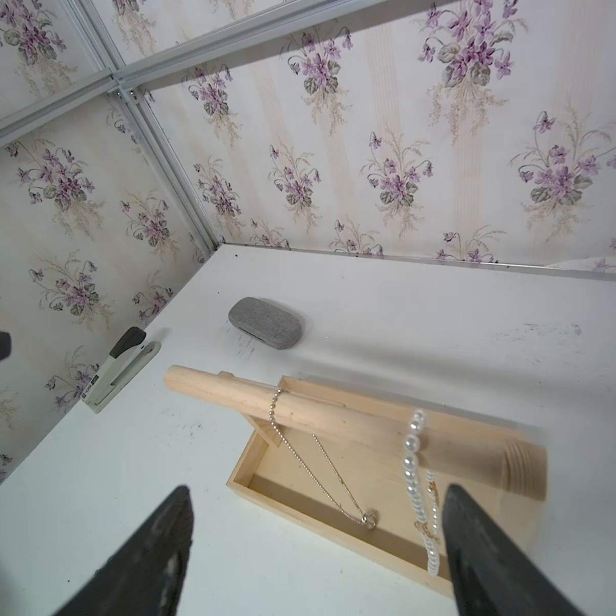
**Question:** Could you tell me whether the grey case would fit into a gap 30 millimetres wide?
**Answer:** No

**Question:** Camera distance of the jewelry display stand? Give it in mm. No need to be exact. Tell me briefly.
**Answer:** 154 millimetres or so.

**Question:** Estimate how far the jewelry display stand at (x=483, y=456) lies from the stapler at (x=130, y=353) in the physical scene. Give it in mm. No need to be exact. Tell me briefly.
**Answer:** About 645 millimetres.

